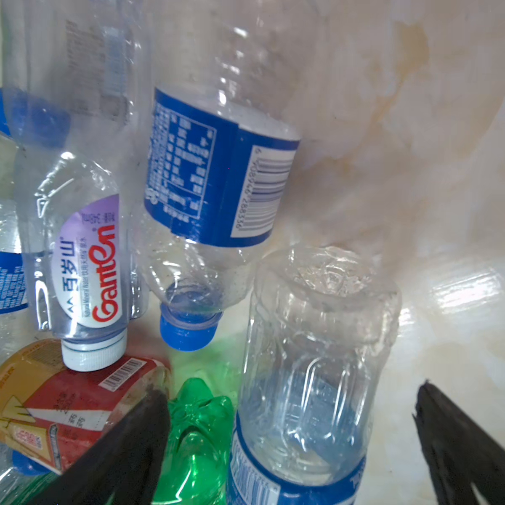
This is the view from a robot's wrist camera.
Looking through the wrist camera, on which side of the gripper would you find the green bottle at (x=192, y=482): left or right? left
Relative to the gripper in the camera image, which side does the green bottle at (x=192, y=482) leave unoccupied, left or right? right
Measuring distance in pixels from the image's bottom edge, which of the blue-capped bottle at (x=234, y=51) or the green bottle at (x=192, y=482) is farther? the blue-capped bottle
